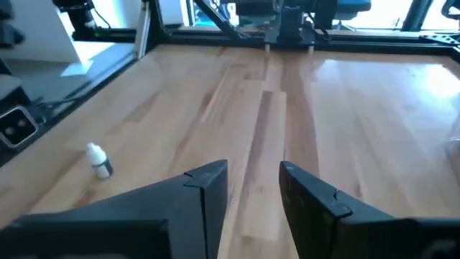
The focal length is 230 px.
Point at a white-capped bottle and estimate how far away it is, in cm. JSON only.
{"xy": [96, 155], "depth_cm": 26.5}
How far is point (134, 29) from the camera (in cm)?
71.0
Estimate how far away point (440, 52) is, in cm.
54.2
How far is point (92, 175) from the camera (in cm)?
28.7
